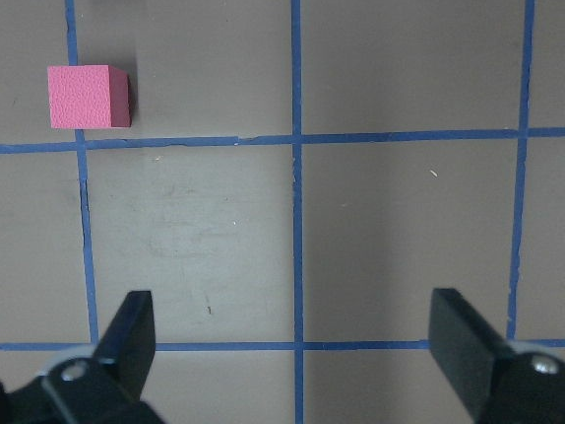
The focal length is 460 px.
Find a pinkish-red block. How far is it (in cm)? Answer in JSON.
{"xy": [87, 97], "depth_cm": 44.3}
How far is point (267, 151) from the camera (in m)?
0.50
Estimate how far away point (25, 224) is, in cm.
52.5
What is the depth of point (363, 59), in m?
0.48
